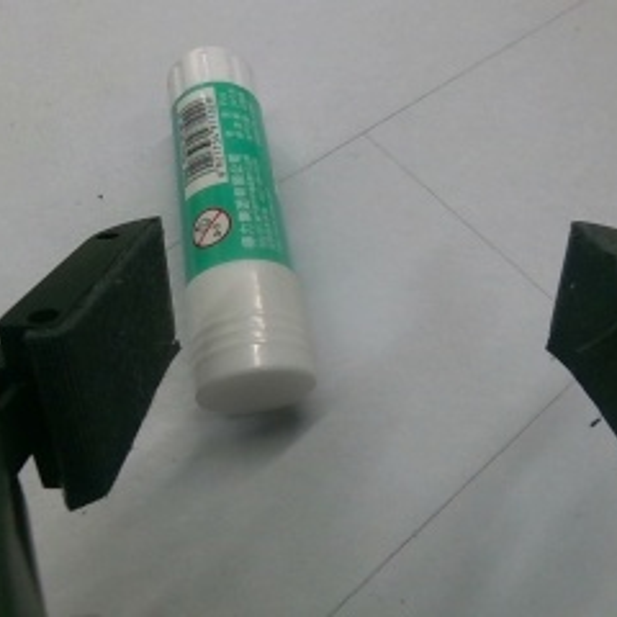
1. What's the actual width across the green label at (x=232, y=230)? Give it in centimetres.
2.2 centimetres or so.
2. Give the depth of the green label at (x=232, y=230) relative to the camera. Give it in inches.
4.8 inches.
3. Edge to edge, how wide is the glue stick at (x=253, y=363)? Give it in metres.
Just about 0.022 metres.
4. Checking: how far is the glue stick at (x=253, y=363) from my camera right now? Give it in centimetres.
Around 10.7 centimetres.
